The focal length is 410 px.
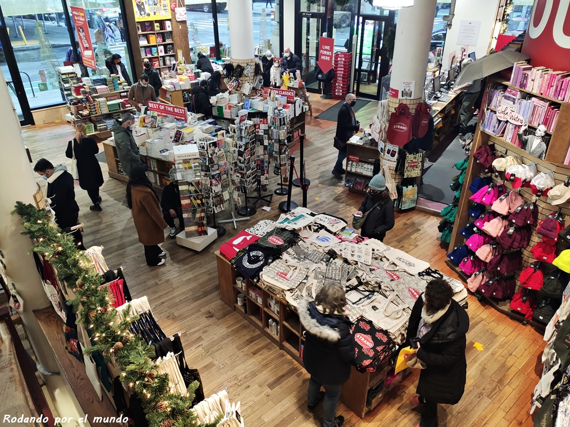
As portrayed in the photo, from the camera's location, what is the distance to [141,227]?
5.68m

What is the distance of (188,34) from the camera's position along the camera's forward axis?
14328 mm

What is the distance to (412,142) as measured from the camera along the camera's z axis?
711 cm

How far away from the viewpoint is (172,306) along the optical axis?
5391 mm

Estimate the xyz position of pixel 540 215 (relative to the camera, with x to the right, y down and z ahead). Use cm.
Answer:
(291, 2, 469)

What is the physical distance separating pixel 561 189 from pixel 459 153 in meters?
5.73

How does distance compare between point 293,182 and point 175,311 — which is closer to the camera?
point 175,311

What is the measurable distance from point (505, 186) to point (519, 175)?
56 cm

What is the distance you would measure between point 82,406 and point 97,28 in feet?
41.0

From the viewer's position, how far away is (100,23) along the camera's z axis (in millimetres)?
12477

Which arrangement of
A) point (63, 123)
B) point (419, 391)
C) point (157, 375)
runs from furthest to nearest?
point (63, 123), point (419, 391), point (157, 375)

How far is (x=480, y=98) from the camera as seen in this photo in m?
8.42

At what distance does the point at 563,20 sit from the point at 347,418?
15.3 feet

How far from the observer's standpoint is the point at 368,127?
8.38 metres

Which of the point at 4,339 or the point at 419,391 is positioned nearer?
the point at 4,339

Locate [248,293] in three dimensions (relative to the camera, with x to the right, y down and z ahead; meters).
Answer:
(-0.43, 0.96, 4.91)

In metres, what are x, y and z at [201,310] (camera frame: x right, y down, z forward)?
(-1.07, 1.25, 5.32)

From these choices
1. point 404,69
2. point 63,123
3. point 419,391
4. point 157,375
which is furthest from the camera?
point 63,123

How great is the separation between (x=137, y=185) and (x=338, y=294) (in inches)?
132

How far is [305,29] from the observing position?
14.6 m

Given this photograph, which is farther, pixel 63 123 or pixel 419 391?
pixel 63 123

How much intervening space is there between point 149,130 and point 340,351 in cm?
607

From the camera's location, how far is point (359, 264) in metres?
4.62
